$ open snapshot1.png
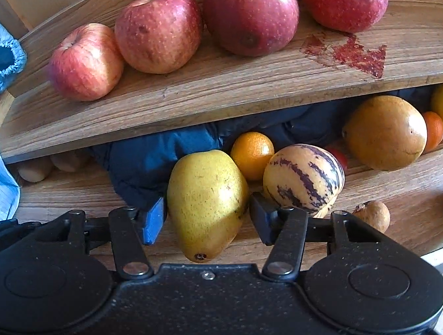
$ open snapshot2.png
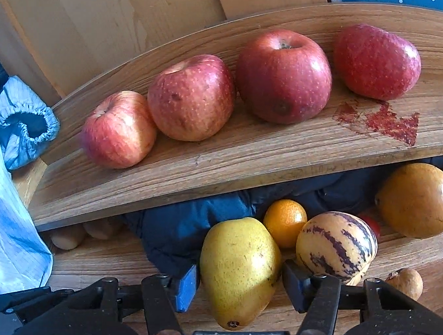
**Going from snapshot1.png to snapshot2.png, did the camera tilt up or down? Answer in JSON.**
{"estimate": "up"}

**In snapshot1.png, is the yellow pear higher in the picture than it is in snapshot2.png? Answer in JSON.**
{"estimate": "yes"}

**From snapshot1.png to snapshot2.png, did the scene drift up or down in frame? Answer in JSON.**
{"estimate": "down"}

